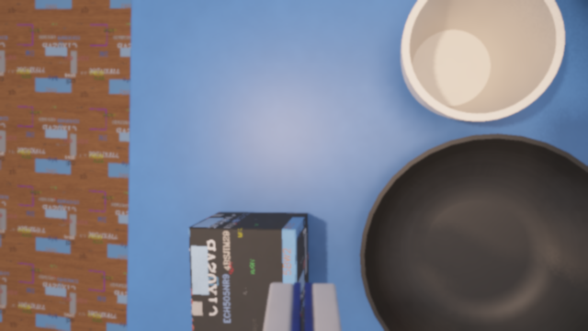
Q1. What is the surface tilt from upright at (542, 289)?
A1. Approximately 61°.

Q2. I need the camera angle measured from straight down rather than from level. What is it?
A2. Approximately 10°.

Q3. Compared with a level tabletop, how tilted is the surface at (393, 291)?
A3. Approximately 44°.

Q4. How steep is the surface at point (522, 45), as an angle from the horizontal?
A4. Approximately 82°.

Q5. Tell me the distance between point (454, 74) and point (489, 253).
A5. Approximately 131 mm.

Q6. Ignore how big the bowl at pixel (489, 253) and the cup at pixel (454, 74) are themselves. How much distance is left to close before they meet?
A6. Approximately 11 mm.

